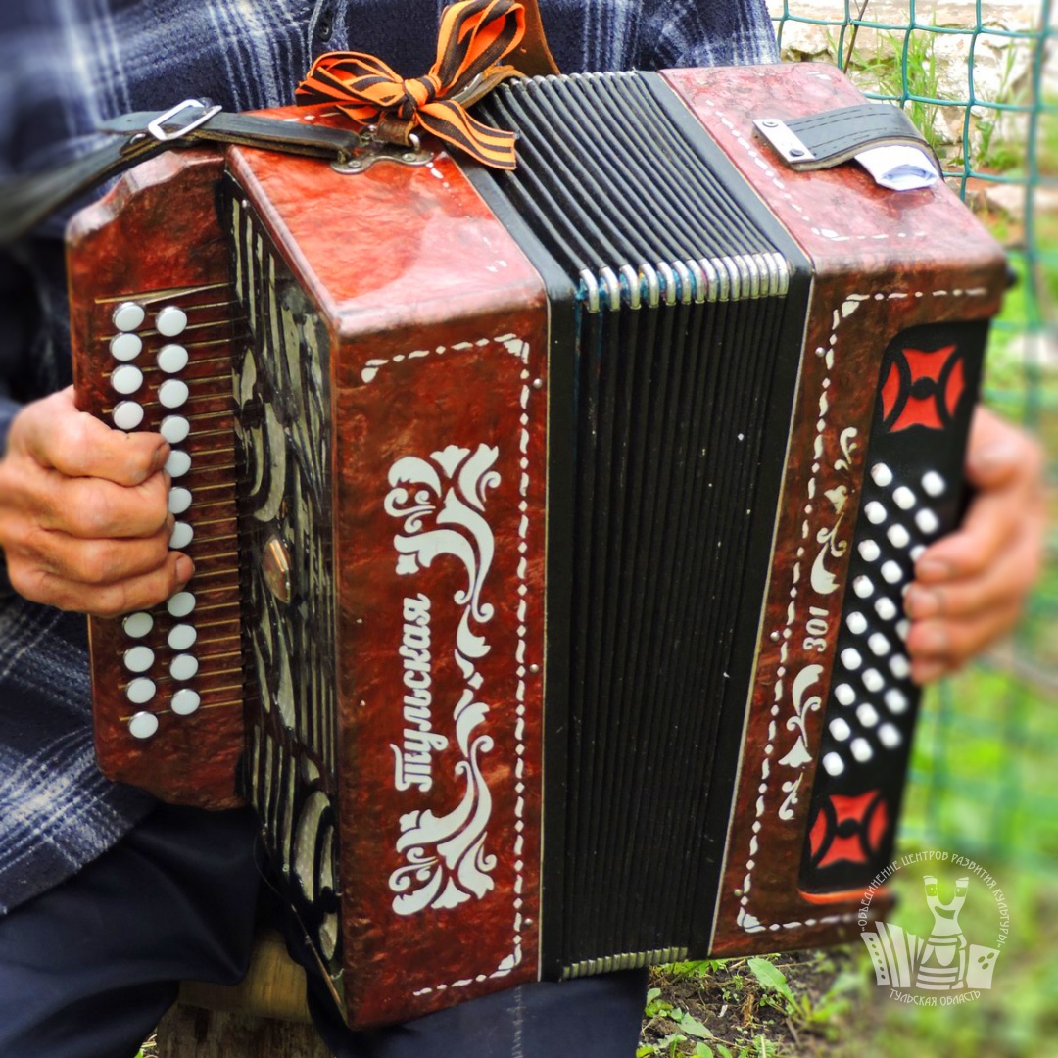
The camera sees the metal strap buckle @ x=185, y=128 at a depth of 1025 mm.
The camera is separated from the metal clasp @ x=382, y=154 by 1048 mm.
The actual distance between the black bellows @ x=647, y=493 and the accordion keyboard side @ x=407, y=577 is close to 124 mm.
